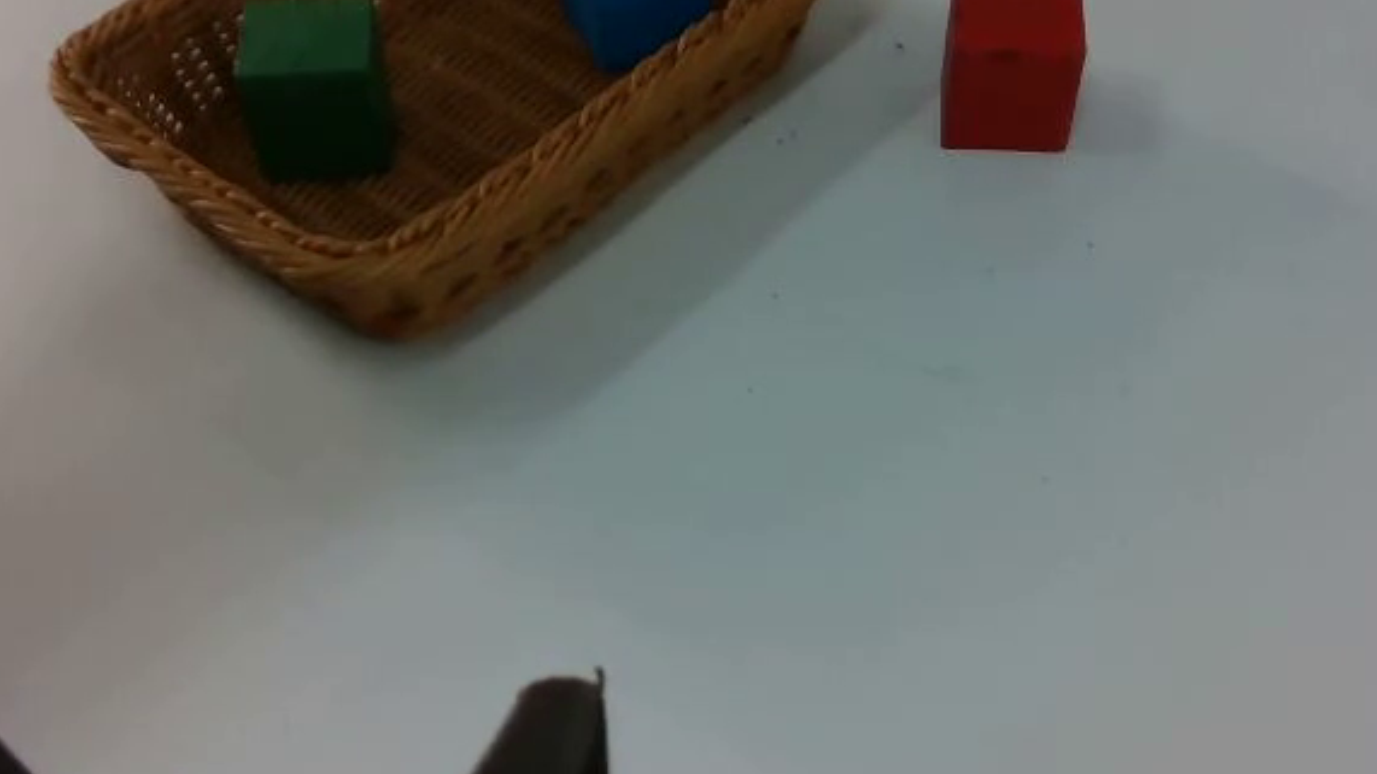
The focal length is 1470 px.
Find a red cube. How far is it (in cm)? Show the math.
Position in the image: (1014, 59)
Endpoints: (945, 60), (1085, 66)
Size in pixels = √((1085 − 945)² + (66 − 60)²) = 140 px
Real size ≈ 5.1 cm
Distance = focal length × real size / size in pixels = 1470 × 5.1 / 140 = 53.5 cm
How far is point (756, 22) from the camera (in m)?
0.553
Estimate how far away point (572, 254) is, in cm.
56.0
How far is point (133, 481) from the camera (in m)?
0.497
